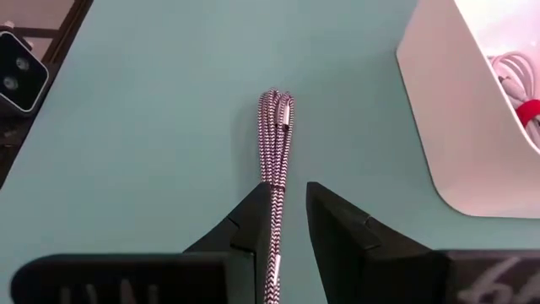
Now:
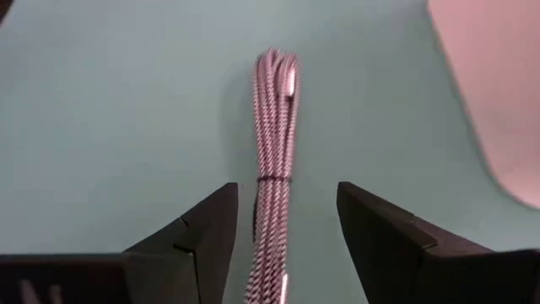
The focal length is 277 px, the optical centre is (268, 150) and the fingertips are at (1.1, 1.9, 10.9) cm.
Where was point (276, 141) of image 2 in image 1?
[274, 158]
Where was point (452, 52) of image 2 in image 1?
[411, 94]
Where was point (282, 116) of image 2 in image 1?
[279, 139]
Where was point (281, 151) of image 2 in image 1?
[278, 166]
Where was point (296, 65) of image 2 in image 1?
[291, 102]
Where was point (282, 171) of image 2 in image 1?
[279, 181]
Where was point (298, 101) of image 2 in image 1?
[292, 129]
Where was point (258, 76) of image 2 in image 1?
[262, 109]
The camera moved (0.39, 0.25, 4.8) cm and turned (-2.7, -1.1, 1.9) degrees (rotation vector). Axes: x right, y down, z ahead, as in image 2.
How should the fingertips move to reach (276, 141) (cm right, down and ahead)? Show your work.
Same point in image 1: (274, 158)
Lens distortion: small
Without the rotation = (274, 158) rotated by (2.7, 1.1, -1.9) degrees = (279, 145)
Shift in y = 145 - 141 = 4 px, too small to triangulate
Depth ≈ 14.2 cm
Right of the camera = (x - centre x) × depth / focal length = (276 - 268) × 14.2 / 277 = 0.4 cm
Down from the camera = (y - centre y) × depth / focal length = (141 - 150) × 14.2 / 277 = -0.5 cm
Offset = (right, down, depth) - fingertips = (0.4, -0.5, 14.2) - (1.1, 1.9, 10.9) = (-0.7, -2.4, 3.3) cm
Between the fingers? no
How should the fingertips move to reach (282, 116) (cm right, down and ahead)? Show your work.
Same point in image 1: (279, 139)
Lens distortion: small, but the shift is too small to rely on once the turn is undone
Depth ≈ 14.9 cm
Right of the camera = (x - centre x) × depth / focal length = (282 - 268) × 14.9 / 277 = 0.8 cm
Down from the camera = (y - centre y) × depth / focal length = (116 - 150) × 14.9 / 277 = -1.8 cm
Offset = (right, down, depth) - fingertips = (0.8, -1.8, 14.9) - (1.1, 1.9, 10.9) = (-0.3, -3.7, 4.0) cm
Between the fingers? no
